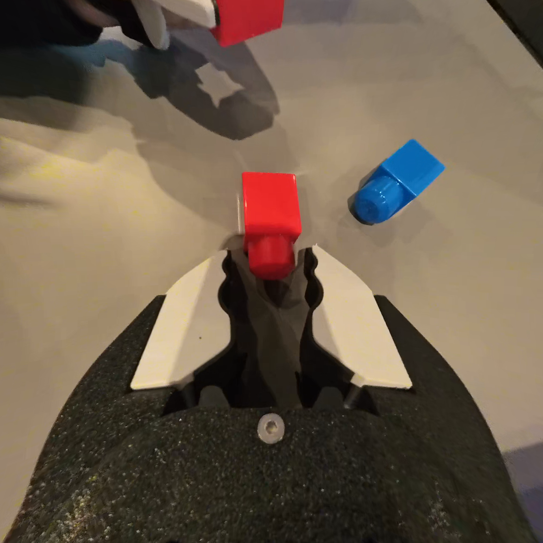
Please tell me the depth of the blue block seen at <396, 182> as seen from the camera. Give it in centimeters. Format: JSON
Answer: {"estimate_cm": 14.7}
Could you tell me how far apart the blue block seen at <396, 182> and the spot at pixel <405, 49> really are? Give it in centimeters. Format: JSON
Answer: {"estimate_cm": 21.3}
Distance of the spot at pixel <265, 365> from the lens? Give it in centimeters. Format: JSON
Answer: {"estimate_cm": 13.2}
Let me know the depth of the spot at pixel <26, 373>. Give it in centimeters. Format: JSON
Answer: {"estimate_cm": 11.3}
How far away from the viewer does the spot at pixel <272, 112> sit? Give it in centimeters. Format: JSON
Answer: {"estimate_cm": 18.9}
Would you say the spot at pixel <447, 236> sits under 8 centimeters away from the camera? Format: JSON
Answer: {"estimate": false}
